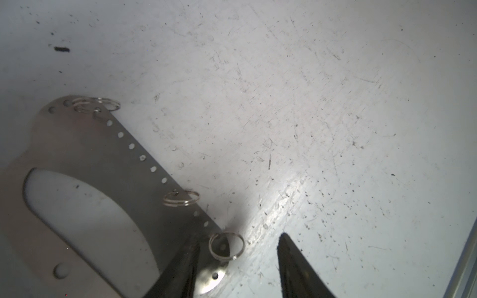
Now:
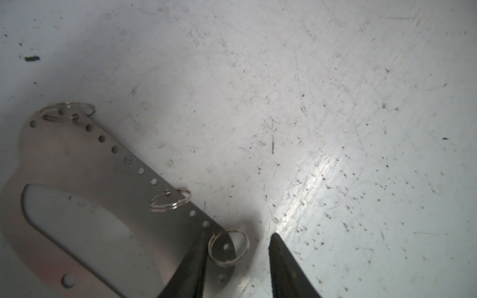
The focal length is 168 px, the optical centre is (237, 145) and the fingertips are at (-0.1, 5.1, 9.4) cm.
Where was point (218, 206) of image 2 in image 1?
[218, 210]
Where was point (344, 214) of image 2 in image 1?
[320, 227]
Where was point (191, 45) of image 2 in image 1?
[212, 68]
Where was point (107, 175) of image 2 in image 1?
[120, 169]
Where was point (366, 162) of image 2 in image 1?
[338, 185]
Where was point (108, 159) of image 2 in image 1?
[123, 154]
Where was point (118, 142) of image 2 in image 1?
[135, 140]
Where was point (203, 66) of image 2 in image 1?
[220, 87]
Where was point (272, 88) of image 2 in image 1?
[274, 115]
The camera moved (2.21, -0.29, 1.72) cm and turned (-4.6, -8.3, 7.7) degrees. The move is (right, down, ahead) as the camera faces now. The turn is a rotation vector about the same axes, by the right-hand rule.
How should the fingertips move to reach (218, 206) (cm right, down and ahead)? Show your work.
In image 1: (218, 210)
Lens distortion: small
Corrected for the turn = (218, 210) rotated by (4.6, 8.3, -7.7) degrees = (250, 195)
Shift in x = 250 - 218 = 32 px
Pixels from centre = 250 - 237 = 13 px
Depth = (focal length × move right - pixels from centre × move ahead) / shift = (168 × 2.21 - 13 × 1.72) / 32 = (371.28 - 22.36) / 32 = 348.92 / 32 = 10.9 cm
Right of the camera ≈ -1.3 cm
Down from the camera ≈ 3.7 cm
Offset = (right, down, depth) - fingertips = (-1.3, 3.7, 10.9) - (-0.1, 5.1, 9.4) = (-1.2, -1.4, 1.5) cm
Between the fingers? no
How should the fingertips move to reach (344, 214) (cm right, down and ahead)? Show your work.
In image 1: (320, 227)
Lens distortion: small, but non-square pixels can throw off triangulation
Depth ≈ 11.3 cm
Right of the camera ≈ 7.2 cm
Down from the camera ≈ 4.4 cm
Offset = (right, down, depth) - fingertips = (7.2, 4.4, 11.3) - (-0.1, 5.1, 9.4) = (7.3, -0.7, 1.9) cm
Between the fingers? no
